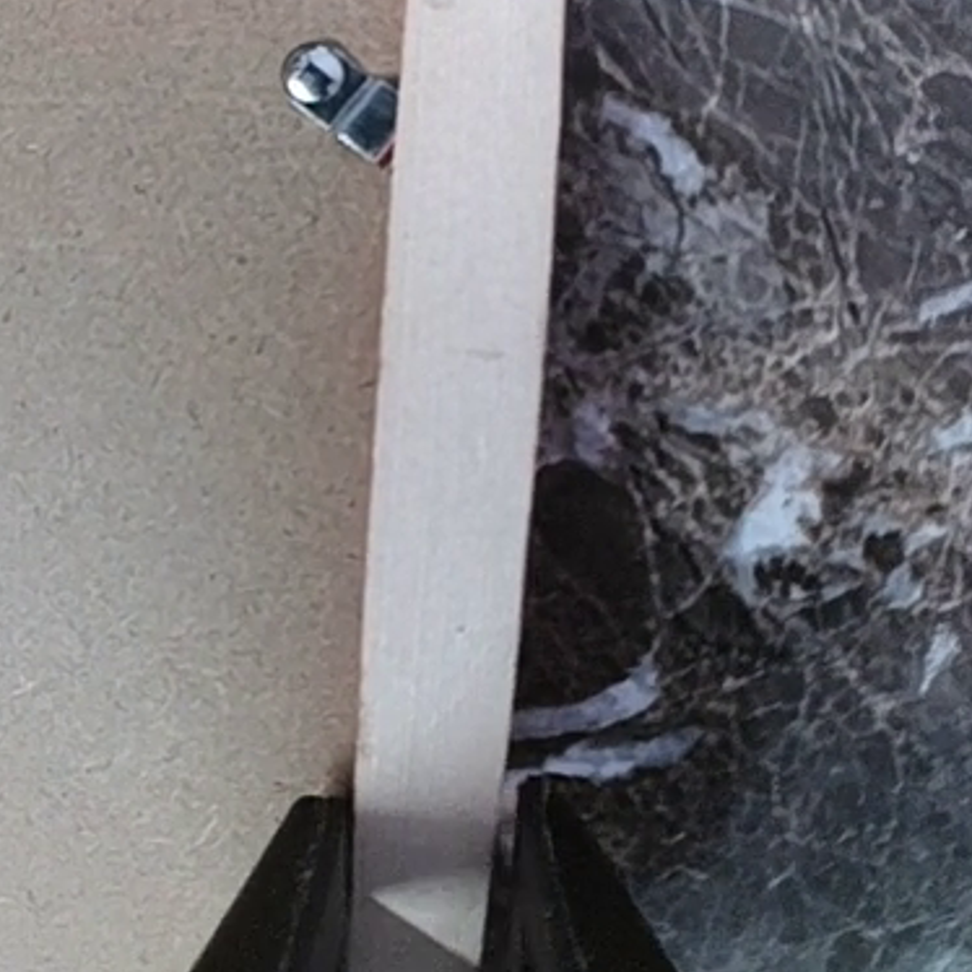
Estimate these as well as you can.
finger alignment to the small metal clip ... left by 1.1 cm, up by 7.5 cm
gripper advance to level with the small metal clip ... 3.4 cm
